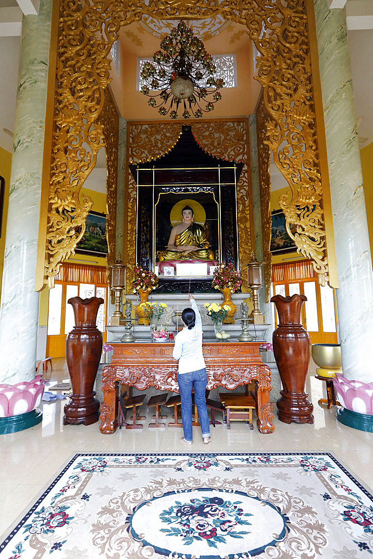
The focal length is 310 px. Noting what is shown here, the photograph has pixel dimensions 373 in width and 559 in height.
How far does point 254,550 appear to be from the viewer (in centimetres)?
155

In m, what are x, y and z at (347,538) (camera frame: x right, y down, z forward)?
(0.84, 1.35, 1.64)

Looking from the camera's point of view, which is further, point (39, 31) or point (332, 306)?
point (332, 306)

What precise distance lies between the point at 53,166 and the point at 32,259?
1.12m

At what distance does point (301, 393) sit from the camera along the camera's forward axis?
3473mm

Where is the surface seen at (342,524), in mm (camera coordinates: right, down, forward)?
(869, 1366, 1751)

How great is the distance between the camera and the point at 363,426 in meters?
3.13

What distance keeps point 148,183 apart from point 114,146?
1235 mm

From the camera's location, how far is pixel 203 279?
5.87 m

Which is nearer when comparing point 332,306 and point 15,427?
point 15,427

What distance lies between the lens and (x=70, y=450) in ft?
9.16

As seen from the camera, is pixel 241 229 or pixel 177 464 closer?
pixel 177 464

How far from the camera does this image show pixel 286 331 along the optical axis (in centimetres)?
356

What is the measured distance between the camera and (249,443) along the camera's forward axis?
291cm

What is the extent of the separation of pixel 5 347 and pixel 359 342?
3.77 m

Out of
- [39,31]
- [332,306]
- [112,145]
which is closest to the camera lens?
[39,31]

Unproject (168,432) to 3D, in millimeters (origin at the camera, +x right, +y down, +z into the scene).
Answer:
(-185, 1580, 3246)

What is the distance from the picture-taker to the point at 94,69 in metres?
3.94

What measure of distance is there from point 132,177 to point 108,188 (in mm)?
811

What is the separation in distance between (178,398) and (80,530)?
1.93m

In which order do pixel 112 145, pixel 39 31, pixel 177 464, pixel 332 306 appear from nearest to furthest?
pixel 177 464 < pixel 39 31 < pixel 112 145 < pixel 332 306

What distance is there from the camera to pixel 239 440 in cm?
299

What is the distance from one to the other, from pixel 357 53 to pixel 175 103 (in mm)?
3625
